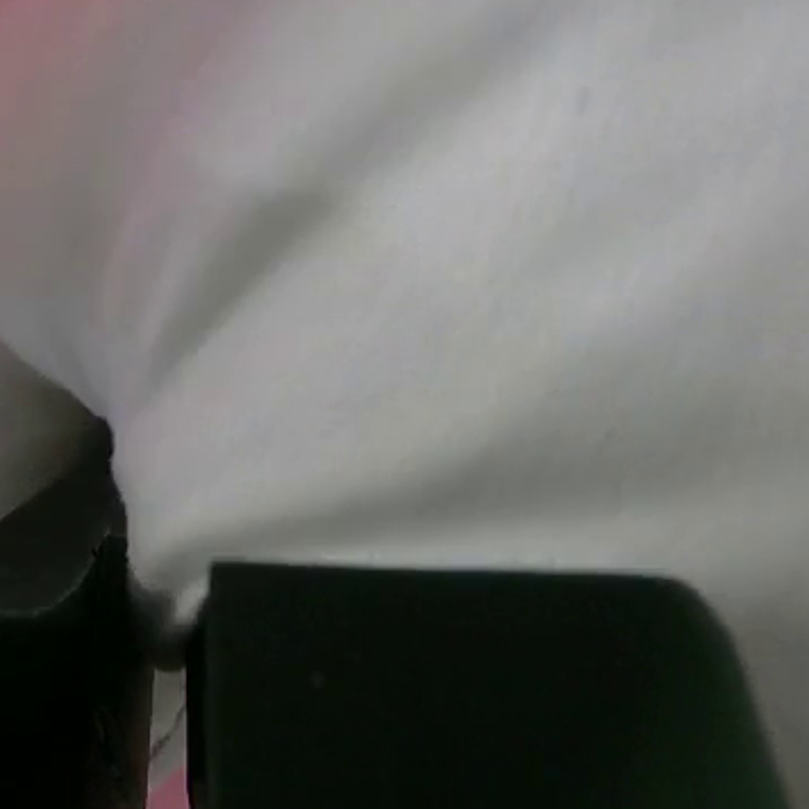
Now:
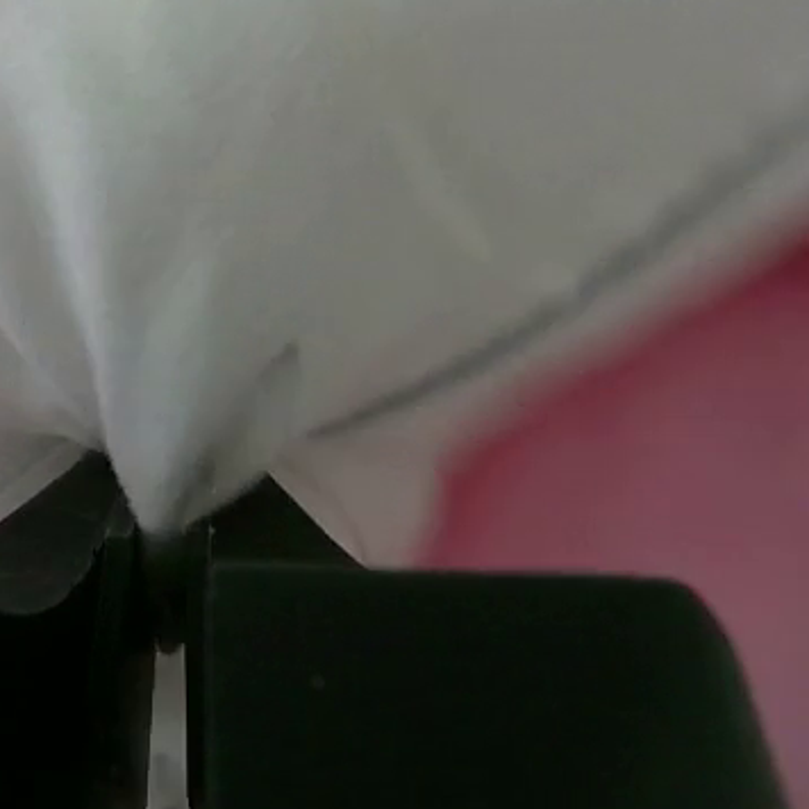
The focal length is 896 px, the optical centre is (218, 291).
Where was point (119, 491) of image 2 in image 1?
on the gripper
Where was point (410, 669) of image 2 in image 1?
on the gripper
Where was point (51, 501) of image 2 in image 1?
on the gripper
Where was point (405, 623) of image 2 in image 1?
on the gripper
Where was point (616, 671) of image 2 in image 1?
on the gripper
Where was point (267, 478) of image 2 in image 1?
on the gripper
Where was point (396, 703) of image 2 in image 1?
on the gripper
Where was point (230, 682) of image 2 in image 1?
on the gripper
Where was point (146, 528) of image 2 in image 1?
on the gripper
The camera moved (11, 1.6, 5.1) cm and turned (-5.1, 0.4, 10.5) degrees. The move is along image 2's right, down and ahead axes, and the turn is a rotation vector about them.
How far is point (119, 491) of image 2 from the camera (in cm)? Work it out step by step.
In image 1: it moves with the camera, so can't triangulate
Estimated depth ≈ 9.7 cm
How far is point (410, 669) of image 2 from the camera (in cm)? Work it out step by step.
In image 1: it moves with the camera, so can't triangulate
Estimated depth ≈ 3.1 cm
